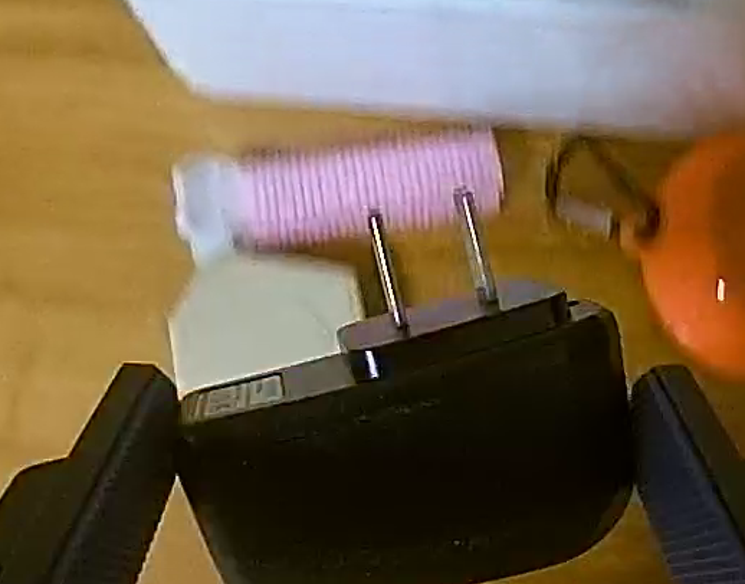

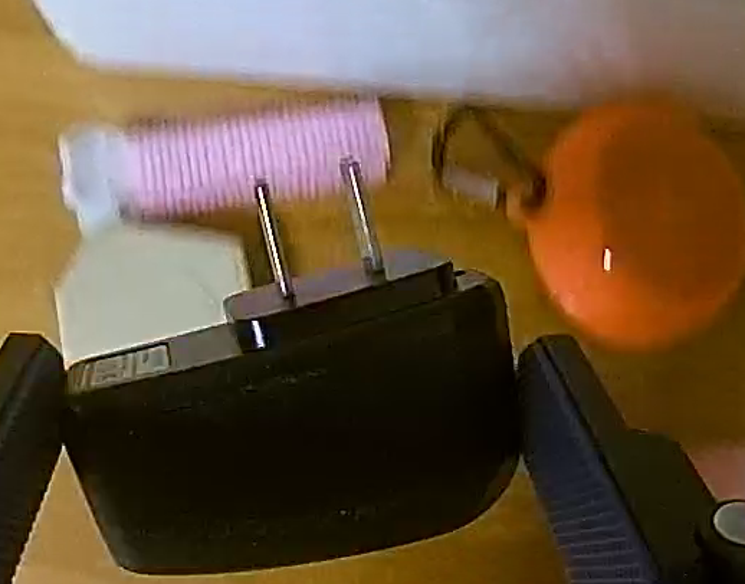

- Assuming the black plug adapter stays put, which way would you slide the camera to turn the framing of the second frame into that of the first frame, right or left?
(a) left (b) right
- (a)
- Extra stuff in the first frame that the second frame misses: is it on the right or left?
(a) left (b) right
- (a)
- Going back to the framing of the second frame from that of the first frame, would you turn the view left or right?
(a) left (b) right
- (b)
